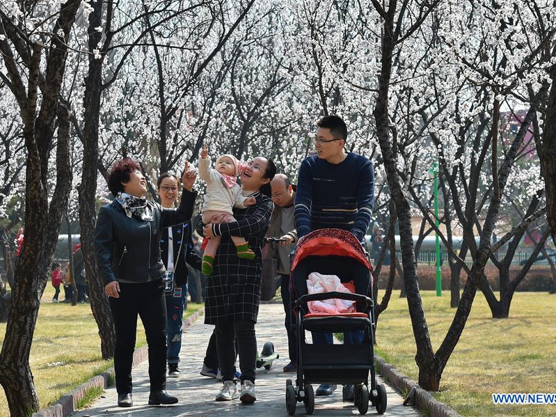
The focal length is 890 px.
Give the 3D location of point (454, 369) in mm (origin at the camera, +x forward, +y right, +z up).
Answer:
(10460, 2070, -1890)

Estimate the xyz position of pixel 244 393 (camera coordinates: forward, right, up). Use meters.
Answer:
(7.45, -0.28, -1.55)

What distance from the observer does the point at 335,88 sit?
18409 millimetres

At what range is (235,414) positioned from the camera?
7059 mm

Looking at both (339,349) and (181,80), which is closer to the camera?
(339,349)

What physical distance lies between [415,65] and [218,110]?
9171 mm

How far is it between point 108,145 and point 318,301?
20.0 meters

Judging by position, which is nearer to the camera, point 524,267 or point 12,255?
point 524,267

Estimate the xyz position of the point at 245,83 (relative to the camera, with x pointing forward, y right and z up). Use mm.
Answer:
(28593, -1026, 4014)

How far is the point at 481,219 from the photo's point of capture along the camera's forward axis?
52.5 meters

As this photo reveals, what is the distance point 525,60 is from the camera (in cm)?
976

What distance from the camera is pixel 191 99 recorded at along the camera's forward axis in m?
24.0

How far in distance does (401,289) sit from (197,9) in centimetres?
1744

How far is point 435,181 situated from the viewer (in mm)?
34803

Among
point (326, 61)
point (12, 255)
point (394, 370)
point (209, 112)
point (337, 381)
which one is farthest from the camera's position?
point (12, 255)

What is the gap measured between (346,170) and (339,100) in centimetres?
1229

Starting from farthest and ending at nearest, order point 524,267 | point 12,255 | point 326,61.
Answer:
1. point 12,255
2. point 524,267
3. point 326,61

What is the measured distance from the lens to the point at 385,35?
27.9ft

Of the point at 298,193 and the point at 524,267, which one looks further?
the point at 524,267

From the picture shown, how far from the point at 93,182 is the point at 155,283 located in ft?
13.6

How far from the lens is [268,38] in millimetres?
27068

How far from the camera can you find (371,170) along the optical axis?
7.41 m

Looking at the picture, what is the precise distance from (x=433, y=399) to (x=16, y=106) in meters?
19.7
